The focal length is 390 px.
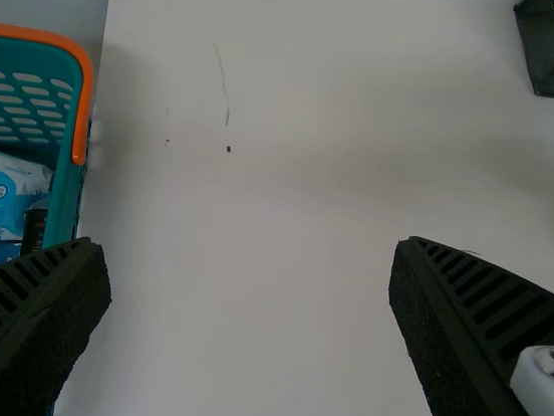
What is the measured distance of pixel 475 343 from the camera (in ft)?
0.243

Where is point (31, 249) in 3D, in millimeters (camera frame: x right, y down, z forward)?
(-252, 43, 398)

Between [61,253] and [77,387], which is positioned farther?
[77,387]

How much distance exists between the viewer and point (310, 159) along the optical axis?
388 millimetres

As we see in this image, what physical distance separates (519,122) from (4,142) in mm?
603

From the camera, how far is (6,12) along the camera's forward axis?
0.496 m

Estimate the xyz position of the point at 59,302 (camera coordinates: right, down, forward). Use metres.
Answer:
(-0.049, 0.021, 0.087)

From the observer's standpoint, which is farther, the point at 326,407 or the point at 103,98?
the point at 103,98

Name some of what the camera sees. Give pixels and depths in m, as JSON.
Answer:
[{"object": "basket", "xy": [78, 89], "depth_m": 0.309}]

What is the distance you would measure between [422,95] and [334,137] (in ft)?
0.386

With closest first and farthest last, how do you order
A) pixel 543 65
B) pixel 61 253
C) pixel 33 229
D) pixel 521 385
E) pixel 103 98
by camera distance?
pixel 521 385 → pixel 61 253 → pixel 103 98 → pixel 33 229 → pixel 543 65

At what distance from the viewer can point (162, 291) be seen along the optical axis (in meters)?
0.329

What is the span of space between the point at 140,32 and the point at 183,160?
15.2 centimetres

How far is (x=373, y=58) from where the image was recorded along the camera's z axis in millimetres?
438

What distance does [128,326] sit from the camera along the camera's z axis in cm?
31.7

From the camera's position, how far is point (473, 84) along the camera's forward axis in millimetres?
445

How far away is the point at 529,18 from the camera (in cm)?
46.0

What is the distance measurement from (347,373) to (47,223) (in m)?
0.262
